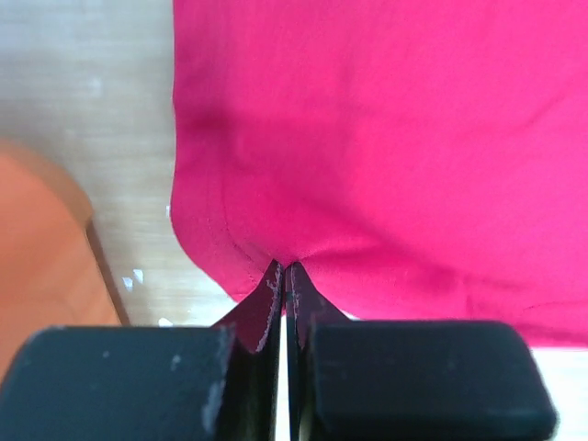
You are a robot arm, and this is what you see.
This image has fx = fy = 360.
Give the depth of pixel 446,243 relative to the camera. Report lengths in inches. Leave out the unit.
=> 7.9
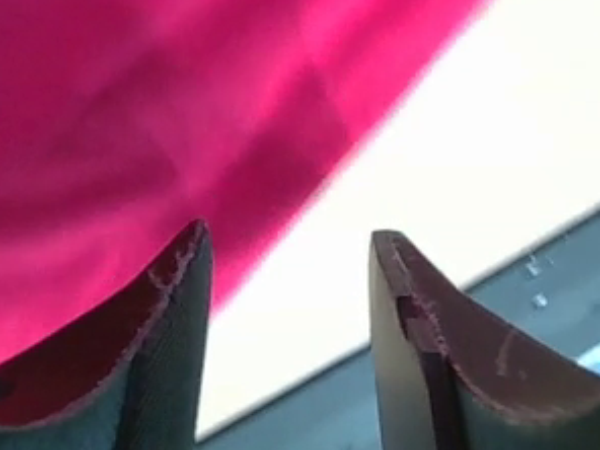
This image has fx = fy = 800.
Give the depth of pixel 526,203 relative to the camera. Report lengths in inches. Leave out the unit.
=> 8.8
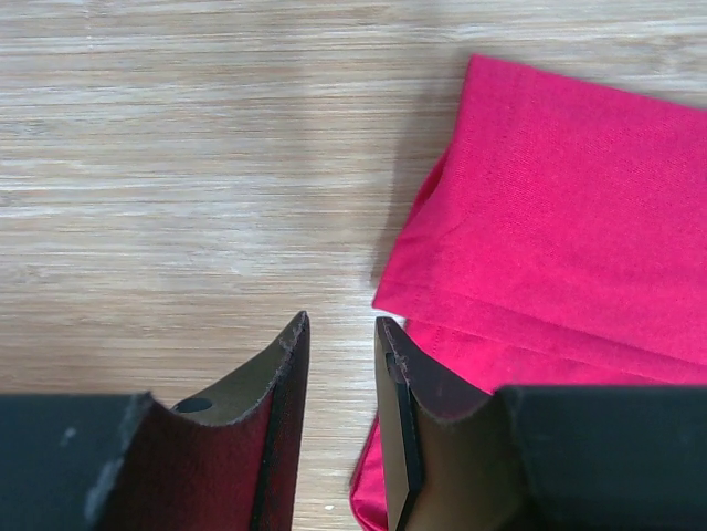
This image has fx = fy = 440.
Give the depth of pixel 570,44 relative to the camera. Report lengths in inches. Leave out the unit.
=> 5.8
